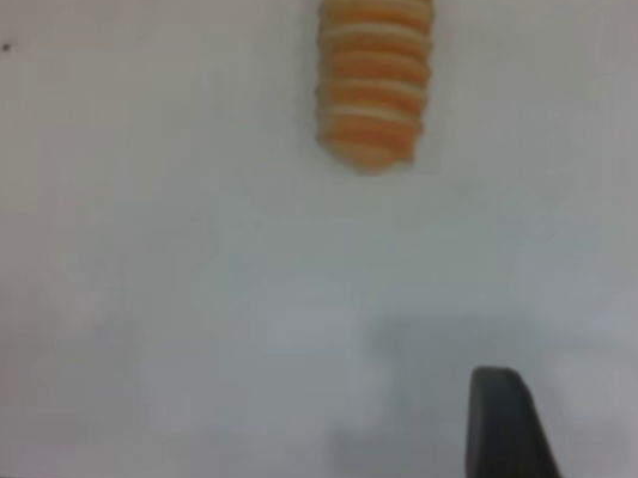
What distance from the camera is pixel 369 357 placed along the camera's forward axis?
0.40m

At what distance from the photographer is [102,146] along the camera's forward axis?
422mm

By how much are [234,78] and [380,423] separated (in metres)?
0.21

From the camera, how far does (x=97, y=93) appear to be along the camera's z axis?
16.78 inches

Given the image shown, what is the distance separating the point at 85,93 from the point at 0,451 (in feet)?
0.67

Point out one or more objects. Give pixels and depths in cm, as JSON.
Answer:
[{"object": "table", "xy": [140, 246], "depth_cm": 41.4}, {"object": "bread", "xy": [375, 60], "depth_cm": 38.3}]

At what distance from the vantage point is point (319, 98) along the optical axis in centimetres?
40.3

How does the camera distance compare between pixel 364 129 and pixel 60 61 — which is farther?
pixel 60 61

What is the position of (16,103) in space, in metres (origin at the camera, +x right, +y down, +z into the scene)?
(-0.173, -0.078, 0.426)

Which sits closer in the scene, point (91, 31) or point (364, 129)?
point (364, 129)

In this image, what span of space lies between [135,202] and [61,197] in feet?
0.14

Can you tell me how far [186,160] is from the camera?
0.42 metres

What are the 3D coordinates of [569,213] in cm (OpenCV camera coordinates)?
(14.3, -1.5, 41.4)

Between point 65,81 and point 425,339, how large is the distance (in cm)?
25.4

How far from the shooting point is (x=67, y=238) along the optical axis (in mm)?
415

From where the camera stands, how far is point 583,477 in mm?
394

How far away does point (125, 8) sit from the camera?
17.08 inches
